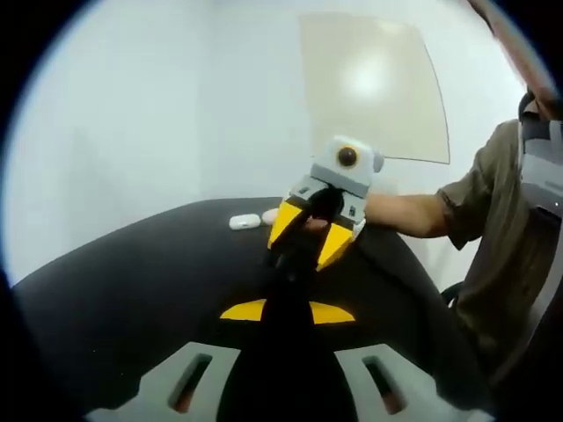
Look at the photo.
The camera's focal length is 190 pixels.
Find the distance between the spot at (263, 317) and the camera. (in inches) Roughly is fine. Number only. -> 3
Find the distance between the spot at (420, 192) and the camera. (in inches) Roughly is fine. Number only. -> 23
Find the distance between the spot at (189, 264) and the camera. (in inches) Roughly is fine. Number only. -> 8
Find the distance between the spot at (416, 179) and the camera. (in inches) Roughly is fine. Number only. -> 23
